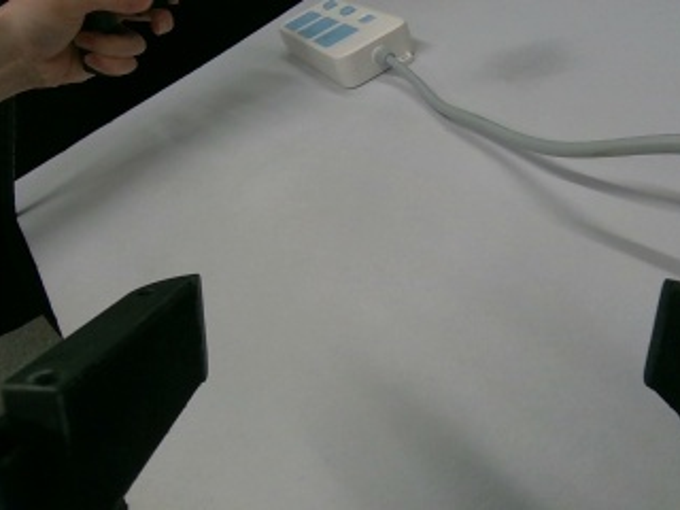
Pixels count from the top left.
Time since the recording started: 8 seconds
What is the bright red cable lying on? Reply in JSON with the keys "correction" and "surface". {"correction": "The cable is grey, not bright red.", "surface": "a pale, smooth tabletop"}
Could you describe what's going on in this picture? Two dark gripper jaws reach over a pale, mostly empty surface. Near the far edge sits a small off-white box with blue patches and a cable running off to the right. Part of a person's hand shows in the upper left corner.
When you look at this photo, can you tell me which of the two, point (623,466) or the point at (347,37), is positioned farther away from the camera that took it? the point at (347,37)
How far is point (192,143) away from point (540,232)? 32.6 cm
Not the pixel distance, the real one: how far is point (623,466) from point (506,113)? 21.2 cm
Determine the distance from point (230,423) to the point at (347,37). 31.7 cm
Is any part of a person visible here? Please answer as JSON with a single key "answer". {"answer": "yes"}
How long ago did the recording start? 8 seconds ago
